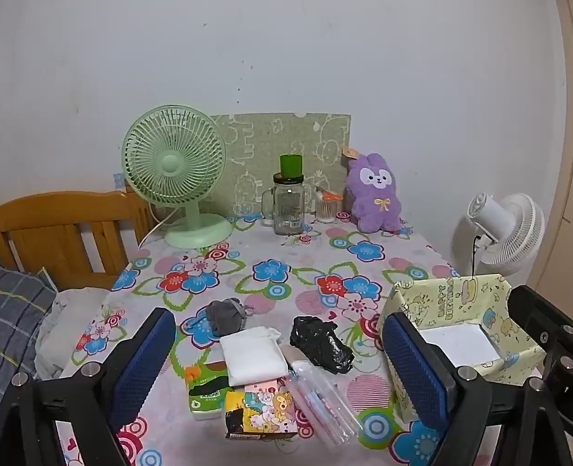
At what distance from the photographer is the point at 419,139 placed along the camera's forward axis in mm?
754

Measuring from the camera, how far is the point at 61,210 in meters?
0.690

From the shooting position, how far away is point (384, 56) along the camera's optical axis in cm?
64.0

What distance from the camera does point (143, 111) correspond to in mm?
643

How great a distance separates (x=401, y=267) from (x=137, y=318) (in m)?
0.509

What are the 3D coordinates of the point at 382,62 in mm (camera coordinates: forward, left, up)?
(647, -269, 471)

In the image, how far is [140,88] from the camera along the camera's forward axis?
0.614 metres

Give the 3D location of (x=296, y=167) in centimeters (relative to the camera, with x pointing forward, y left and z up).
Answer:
(63.1, -2.3, 14.8)

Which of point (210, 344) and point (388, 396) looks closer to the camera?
point (388, 396)

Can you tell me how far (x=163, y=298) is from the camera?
18.14 inches

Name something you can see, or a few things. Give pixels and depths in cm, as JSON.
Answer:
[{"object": "black crumpled bag", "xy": [321, 344], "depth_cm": 34.3}, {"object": "table", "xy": [321, 252], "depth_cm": 60.8}, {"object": "purple plush rabbit", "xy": [374, 195], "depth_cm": 68.6}, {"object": "white cloth pouch", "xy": [255, 354], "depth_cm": 32.1}]

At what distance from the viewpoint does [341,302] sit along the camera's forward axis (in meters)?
0.459

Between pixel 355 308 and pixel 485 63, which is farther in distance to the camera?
pixel 485 63

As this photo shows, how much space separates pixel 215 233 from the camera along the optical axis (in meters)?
0.664

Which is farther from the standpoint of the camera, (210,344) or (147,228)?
(147,228)

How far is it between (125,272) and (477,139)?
1.096m

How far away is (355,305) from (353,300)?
14 millimetres

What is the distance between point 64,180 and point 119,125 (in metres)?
0.276
